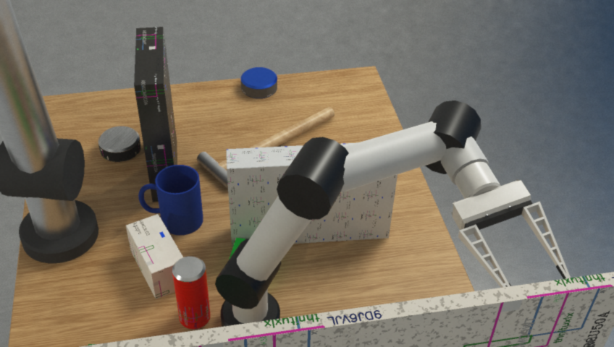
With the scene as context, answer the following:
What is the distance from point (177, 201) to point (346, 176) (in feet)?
1.573

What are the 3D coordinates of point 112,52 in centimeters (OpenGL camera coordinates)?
(-78.5, 49.0, -309.7)

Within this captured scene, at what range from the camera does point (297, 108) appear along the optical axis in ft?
5.743

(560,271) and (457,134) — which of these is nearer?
(560,271)

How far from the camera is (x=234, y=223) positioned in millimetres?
1390

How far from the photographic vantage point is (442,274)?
1397 mm

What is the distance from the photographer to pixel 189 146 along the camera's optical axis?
164.3cm

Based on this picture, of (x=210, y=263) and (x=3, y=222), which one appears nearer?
(x=210, y=263)

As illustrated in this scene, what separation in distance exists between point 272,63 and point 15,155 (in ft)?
6.214

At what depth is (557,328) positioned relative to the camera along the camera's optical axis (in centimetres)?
91.7

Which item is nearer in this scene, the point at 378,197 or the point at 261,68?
the point at 378,197

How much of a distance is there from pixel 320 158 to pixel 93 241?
0.612 m

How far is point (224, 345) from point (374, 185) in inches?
23.86

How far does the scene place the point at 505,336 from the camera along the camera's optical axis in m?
0.908

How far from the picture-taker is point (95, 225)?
1426 mm

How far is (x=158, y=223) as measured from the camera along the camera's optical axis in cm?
137.8

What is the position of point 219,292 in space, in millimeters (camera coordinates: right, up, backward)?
(-138, -188, -1212)

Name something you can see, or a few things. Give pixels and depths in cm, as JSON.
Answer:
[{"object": "box", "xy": [154, 253], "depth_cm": 132.5}]
